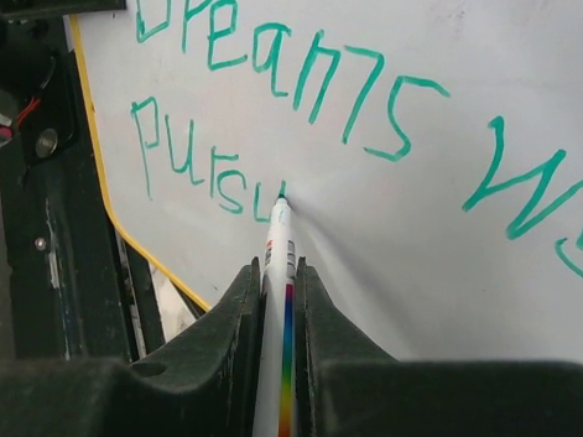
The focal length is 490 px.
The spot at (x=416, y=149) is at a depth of 151 millimeters.
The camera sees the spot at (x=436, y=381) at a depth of 34 millimeters.
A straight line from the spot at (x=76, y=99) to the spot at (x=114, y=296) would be 209 millimeters long.
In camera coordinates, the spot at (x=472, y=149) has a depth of 138 millimeters.
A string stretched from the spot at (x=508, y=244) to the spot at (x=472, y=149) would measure 31 millimeters.
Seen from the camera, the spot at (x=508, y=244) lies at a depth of 145 millimeters.
